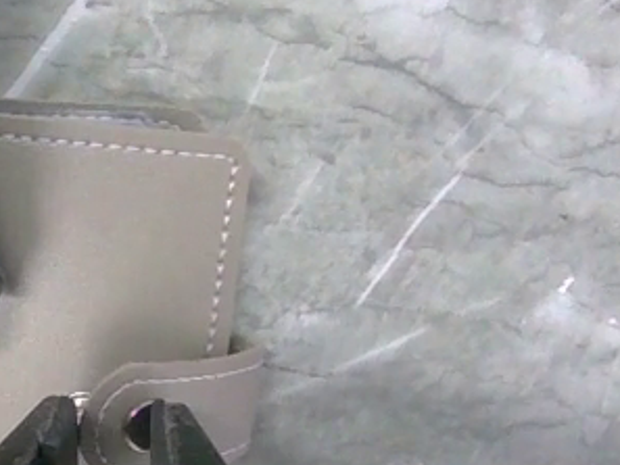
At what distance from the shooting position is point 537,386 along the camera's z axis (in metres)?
0.197

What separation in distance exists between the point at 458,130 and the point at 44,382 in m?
0.091

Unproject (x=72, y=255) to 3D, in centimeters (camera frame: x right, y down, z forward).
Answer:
(-4.3, 0.4, 15.8)

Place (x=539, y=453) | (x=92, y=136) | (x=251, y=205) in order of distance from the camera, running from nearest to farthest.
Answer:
(x=92, y=136), (x=251, y=205), (x=539, y=453)

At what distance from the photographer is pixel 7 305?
0.157 meters

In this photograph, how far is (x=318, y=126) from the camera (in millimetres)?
175

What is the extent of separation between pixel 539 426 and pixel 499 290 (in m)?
0.032

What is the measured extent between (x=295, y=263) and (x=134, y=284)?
0.110 ft

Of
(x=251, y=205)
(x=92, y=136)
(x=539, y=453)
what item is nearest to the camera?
(x=92, y=136)

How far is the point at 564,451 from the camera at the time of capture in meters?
0.202

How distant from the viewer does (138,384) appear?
0.155 metres

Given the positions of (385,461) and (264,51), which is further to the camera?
(385,461)

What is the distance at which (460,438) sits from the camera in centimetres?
19.6

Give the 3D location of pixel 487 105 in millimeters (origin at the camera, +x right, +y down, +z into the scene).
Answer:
(32, -23, 181)

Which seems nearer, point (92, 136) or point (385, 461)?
point (92, 136)

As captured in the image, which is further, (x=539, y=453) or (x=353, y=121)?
(x=539, y=453)

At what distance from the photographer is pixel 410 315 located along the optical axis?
0.614 ft

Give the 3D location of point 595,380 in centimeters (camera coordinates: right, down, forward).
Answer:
(5.8, 3.1, 19.9)

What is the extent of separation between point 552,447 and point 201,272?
0.289 feet

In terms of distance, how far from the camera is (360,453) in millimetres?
192

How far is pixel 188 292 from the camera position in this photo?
0.165 metres

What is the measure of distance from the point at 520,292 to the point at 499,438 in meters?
0.032

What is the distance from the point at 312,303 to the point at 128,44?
61mm
